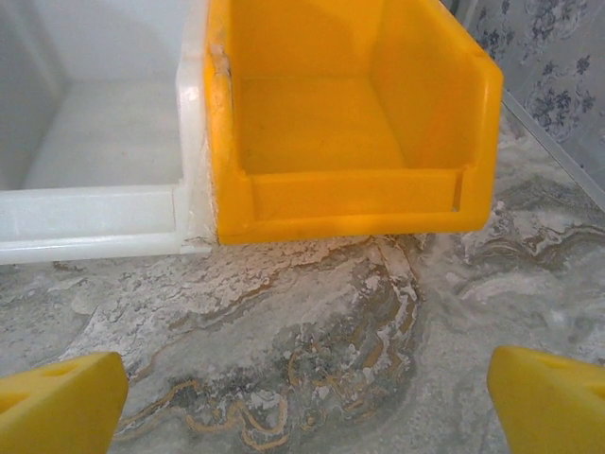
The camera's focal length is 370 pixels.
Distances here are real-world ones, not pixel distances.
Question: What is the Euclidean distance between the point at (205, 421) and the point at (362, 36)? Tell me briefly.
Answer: About 254 mm.

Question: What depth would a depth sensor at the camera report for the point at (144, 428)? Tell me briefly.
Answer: Roughly 135 mm.

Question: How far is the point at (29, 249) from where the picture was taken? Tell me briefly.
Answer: It's roughly 143 mm from the lens.

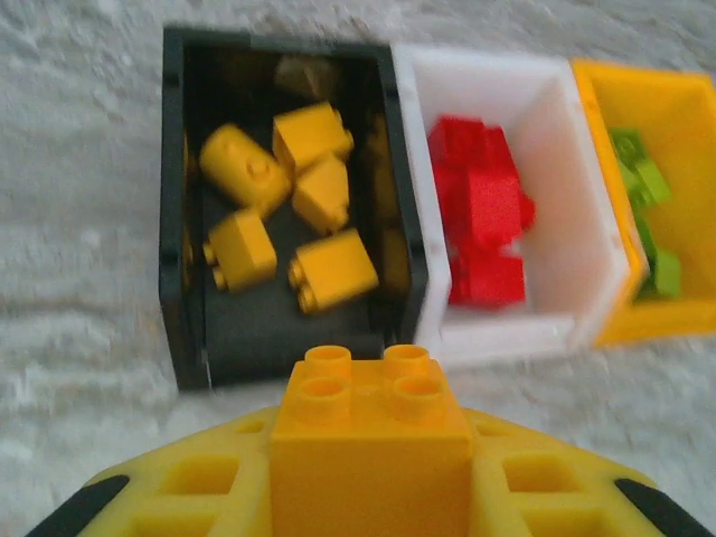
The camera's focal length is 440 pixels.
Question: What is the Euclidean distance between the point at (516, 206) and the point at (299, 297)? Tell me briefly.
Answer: About 137 mm.

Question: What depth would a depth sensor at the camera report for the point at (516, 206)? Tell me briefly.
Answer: Roughly 253 mm.

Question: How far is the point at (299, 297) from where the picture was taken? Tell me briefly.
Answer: It's roughly 263 mm from the lens.

